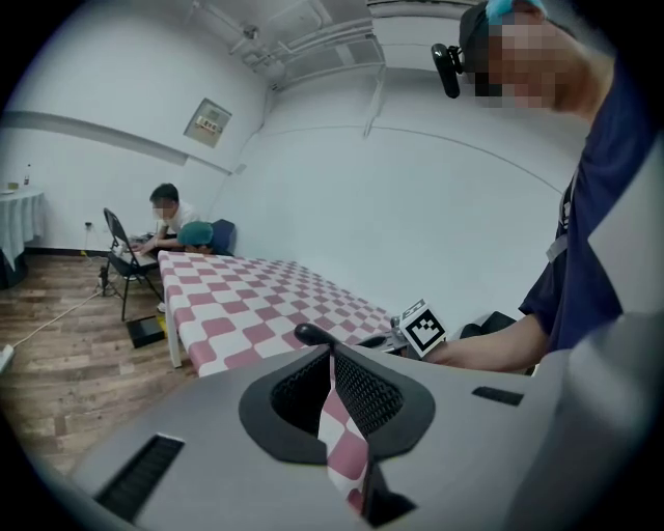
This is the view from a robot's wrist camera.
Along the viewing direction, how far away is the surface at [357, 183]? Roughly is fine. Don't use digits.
one hundred twelve centimetres
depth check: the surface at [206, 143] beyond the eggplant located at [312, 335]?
yes
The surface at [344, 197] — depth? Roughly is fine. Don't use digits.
one hundred seventeen centimetres
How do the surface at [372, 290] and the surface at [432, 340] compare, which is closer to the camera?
the surface at [432, 340]
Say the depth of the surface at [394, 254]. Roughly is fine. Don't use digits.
one hundred centimetres
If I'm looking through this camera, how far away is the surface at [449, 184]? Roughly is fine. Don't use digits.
eighty-two centimetres
